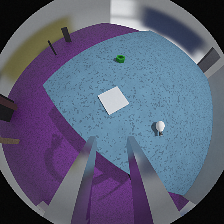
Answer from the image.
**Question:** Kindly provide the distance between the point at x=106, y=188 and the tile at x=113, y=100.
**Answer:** 136.6 cm.

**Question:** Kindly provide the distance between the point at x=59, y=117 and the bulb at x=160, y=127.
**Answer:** 134.6 cm.

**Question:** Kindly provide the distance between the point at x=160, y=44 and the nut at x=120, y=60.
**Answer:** 58.5 cm.

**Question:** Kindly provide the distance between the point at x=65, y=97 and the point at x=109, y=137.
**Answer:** 21.3 cm.

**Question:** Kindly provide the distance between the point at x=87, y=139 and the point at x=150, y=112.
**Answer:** 22.5 cm.

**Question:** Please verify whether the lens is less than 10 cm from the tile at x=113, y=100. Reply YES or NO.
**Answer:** NO.

